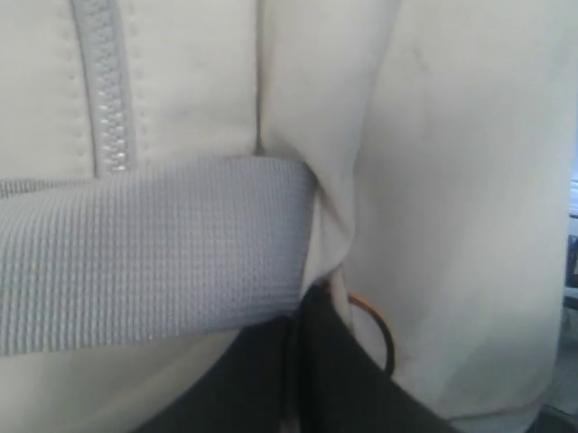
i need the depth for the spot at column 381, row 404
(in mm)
The depth is 67 millimeters.
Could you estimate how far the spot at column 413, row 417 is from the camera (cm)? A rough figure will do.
The spot at column 413, row 417 sits about 6 centimeters away.
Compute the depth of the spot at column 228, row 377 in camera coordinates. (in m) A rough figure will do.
Somewhere near 0.07 meters.
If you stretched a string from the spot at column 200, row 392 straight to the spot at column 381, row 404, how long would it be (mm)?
Roughly 28 millimeters in a straight line.
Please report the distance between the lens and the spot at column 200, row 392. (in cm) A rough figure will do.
Depth: 7 centimeters.
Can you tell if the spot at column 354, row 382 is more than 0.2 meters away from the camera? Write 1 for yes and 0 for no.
0
